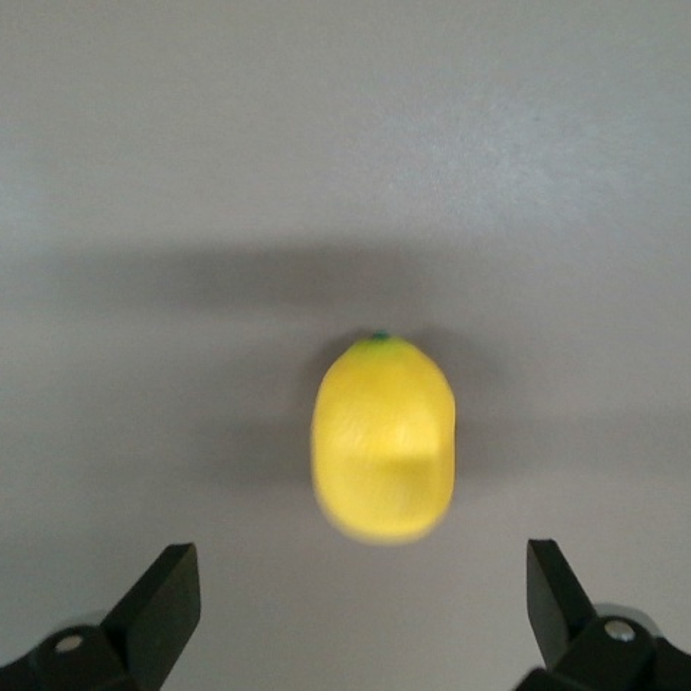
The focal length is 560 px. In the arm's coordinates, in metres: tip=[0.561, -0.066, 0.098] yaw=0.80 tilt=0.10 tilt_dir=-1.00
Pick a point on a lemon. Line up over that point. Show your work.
Lemon: at (385, 413)
Spot straight below the gripper: (373, 475)
Offset right in the picture: about 0.005 m
Offset up in the picture: about 0.024 m
Picture right, in the arm's axes = (cos(yaw), sin(yaw)) = (cos(0.80), sin(0.80)) = (0.697, 0.717)
Picture up, in the arm's axes = (-sin(yaw), cos(yaw)) = (-0.717, 0.697)
Move = offset right * picture right + offset up * picture up = 0.005 * (0.697, 0.717) + 0.024 * (-0.717, 0.697) = (-0.014, 0.020) m
New position = tip + move = (0.561, -0.066) + (-0.014, 0.020) = (0.547, -0.046) m
Length of the move = sqrt((-0.014)^2 + 0.020^2) = 0.024 m
Lined up before the move (within 0.02 m)? 0.024 >= 0.02, so no
